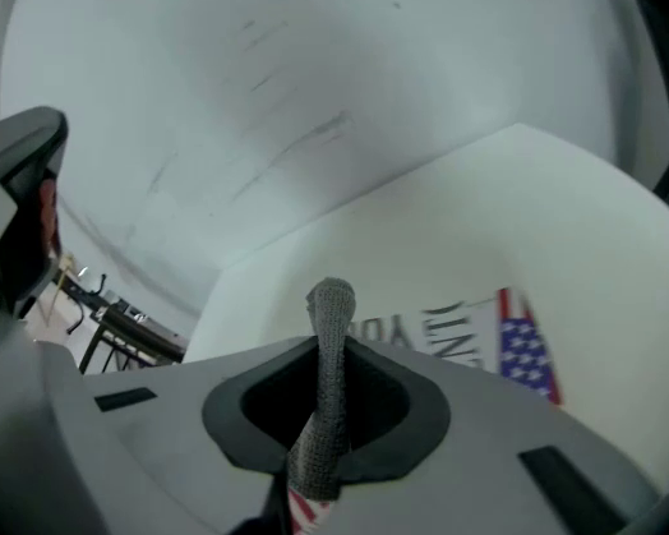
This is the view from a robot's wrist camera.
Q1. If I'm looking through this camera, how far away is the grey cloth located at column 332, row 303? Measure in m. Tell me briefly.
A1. Roughly 0.109 metres.

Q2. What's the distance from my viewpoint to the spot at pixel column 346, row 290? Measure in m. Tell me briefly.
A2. 0.112 metres from the camera.

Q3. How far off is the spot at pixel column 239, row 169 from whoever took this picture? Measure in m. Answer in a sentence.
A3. Its depth is about 0.300 metres.

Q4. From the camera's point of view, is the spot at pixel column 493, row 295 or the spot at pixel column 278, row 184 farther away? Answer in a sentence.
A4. The spot at pixel column 278, row 184 is the more distant one.

